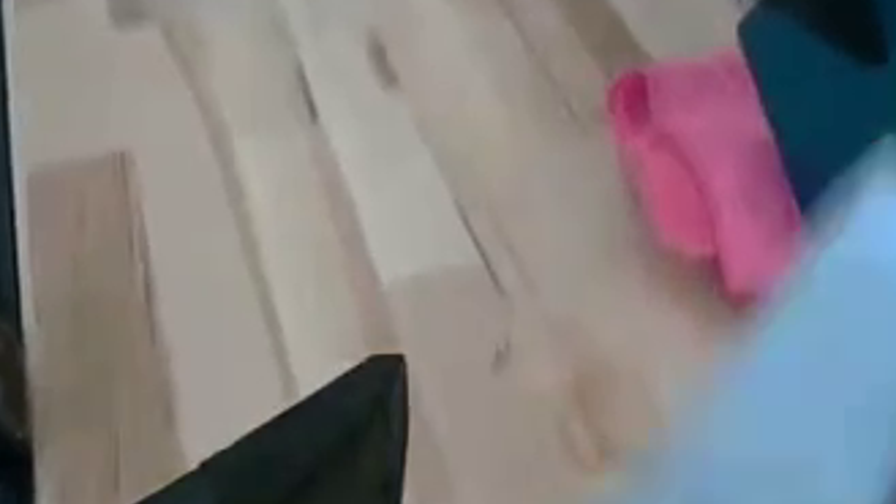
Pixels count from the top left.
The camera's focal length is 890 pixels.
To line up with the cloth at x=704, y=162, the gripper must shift right.
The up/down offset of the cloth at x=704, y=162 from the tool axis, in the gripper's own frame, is 46 mm down.
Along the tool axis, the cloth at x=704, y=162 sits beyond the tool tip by 277 mm.
